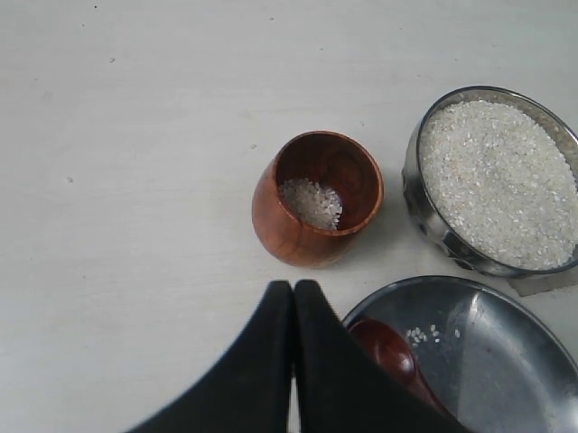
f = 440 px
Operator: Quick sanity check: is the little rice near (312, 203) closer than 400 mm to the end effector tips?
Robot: Yes.
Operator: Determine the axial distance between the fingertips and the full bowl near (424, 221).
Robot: ~166 mm.
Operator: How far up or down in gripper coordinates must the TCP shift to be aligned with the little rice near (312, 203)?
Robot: 39 mm down.
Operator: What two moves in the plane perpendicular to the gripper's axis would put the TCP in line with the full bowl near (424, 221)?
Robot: 87 mm right, 46 mm down.
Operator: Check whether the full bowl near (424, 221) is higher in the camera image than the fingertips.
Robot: Yes.
